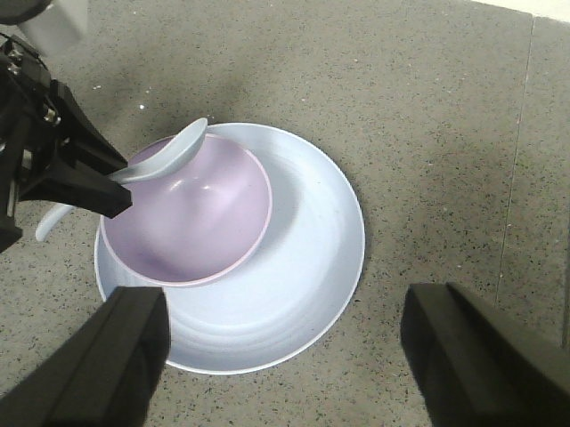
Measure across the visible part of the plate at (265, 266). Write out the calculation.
Actual span ≈ 21.2 cm
Opposite edges: (237, 372), (301, 138)
Span in the image = √((301 − 237)² + (372 − 138)²) = 243 px
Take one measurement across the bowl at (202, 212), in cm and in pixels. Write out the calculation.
Actual span ≈ 13.1 cm
Opposite edges: (121, 264), (265, 173)
Span in the image = √((265 − 121)² + (264 − 173)²) = 170 px
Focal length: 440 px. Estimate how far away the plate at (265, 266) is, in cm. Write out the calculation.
Depth = focal length × actual span ÷ span in the image = 440 × 21.2 ÷ 243 = 38.4 cm
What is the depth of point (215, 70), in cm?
50.1
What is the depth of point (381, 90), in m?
0.488
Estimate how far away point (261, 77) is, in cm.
49.6
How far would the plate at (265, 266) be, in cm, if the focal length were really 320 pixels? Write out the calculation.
Depth = focal length × actual span ÷ span in the image = 320 × 21.2 ÷ 243 = 27.9 cm
